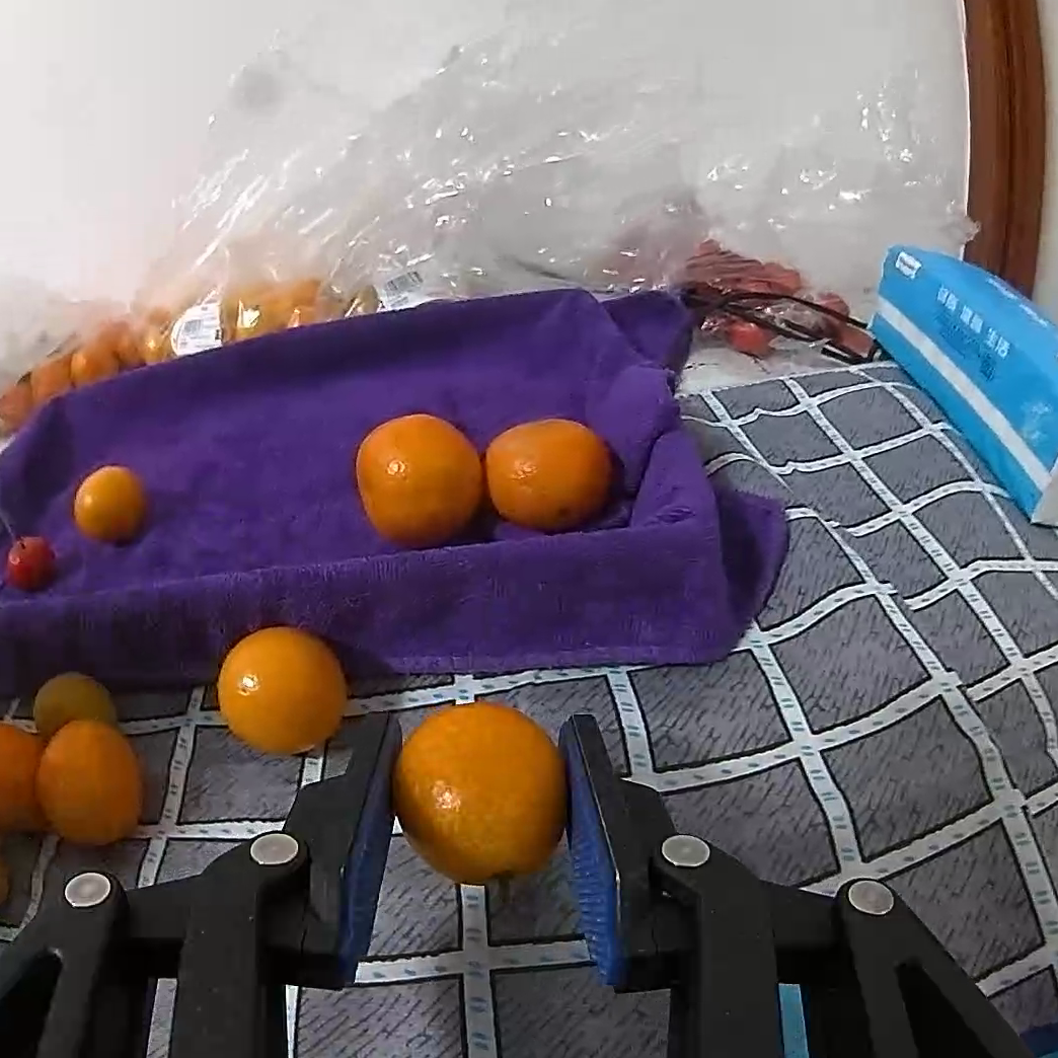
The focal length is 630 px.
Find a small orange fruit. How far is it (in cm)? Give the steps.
Pixel: (420, 480)
Edge pixels: (361, 500), (478, 461)
Span in pixels = sqrt((478 - 361)**2 + (500 - 461)**2) = 123 px
Actual span ~ 3.9 cm
Depth = focal length * actual span / span in pixels = 630 * 3.9 / 123 = 20.0 cm
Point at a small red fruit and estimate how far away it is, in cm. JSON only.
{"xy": [31, 567], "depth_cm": 21.8}
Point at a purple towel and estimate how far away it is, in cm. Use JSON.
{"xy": [240, 439], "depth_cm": 29.5}
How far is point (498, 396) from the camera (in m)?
0.28
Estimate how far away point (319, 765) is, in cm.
15.8
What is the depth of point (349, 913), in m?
0.07
